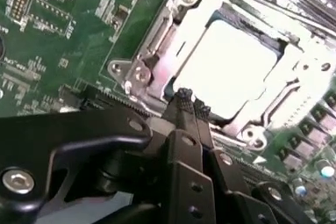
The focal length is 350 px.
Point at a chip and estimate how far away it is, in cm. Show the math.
Pixel: (229, 62)
Endpoints: (193, 50), (261, 91)
Apparent size = √((261 − 193)² + (91 − 50)²) = 79 px
Physical size ≈ 4.2 cm
Distance from the camera = focal length × physical size ÷ apparent size = 350 × 4.2 ÷ 79 = 18.6 cm
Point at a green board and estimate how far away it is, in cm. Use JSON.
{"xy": [36, 10], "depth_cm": 16.8}
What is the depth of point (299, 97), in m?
0.190
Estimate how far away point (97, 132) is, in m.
0.099
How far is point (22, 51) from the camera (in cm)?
17.9
